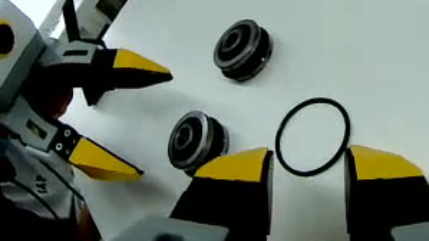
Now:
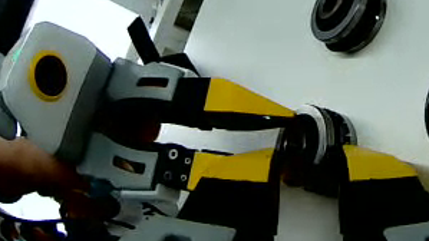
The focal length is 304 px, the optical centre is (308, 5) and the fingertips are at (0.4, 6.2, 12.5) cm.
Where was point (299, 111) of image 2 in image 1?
[191, 114]
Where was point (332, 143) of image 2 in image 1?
[209, 145]
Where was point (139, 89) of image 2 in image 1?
[65, 58]
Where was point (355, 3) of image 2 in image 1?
[248, 45]
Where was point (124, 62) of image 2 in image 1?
[53, 41]
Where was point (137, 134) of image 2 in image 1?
[51, 104]
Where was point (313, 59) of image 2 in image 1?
[209, 79]
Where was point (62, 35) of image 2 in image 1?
[16, 12]
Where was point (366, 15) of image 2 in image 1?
[254, 56]
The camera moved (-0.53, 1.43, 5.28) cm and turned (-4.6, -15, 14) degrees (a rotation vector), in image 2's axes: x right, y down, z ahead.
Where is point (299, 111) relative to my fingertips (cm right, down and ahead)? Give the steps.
In image 1: (191, 114)
Lens distortion: too large to triangulate
Depth ~ 13.9 cm
Right of the camera ~ -0.4 cm
Down from the camera ~ 5.0 cm
From the fingertips = (right, down, depth) - fingertips = (-0.4, 5.0, 13.9) - (0.4, 6.2, 12.5) = (-0.8, -1.2, 1.4) cm
Between the fingers? maybe
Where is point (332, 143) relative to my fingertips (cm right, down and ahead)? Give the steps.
In image 1: (209, 145)
Lens distortion: too large to triangulate
Depth ~ 11.8 cm
Right of the camera ~ 1.0 cm
Down from the camera ~ 5.8 cm
From the fingertips = (right, down, depth) - fingertips = (1.0, 5.8, 11.8) - (0.4, 6.2, 12.5) = (0.6, -0.4, -0.7) cm
Between the fingers? yes
